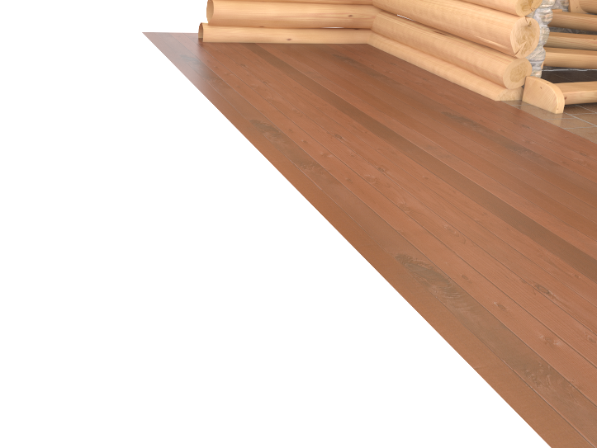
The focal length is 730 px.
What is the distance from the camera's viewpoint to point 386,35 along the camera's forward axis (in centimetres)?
975

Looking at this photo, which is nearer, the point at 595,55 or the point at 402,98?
the point at 402,98

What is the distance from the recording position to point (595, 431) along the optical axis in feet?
9.18

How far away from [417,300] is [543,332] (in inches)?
24.4

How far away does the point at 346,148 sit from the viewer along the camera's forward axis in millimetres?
5784

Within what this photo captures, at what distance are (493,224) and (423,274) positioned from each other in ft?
3.03

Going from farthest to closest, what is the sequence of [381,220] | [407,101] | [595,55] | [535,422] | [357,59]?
[357,59] → [595,55] → [407,101] → [381,220] → [535,422]

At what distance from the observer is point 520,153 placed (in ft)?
19.6

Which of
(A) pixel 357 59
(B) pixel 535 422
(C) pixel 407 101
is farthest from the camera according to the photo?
(A) pixel 357 59

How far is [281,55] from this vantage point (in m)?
8.93

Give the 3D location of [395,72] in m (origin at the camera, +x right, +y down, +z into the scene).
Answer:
(1.14, -1.79, 8.52)

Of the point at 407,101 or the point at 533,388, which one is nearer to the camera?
the point at 533,388

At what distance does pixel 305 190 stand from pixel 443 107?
2.83 m

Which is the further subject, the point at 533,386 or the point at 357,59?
the point at 357,59

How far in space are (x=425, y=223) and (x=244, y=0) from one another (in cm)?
581

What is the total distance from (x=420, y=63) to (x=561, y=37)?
1679 millimetres

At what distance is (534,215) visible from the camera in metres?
4.74

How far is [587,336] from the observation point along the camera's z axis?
342 centimetres

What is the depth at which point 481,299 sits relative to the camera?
368 centimetres

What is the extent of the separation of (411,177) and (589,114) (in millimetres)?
3101

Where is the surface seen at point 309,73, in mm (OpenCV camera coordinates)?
(121, -1694, 8153)

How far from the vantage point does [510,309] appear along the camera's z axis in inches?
142

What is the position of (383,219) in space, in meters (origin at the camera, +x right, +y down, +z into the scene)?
(0.53, -0.03, 4.54)
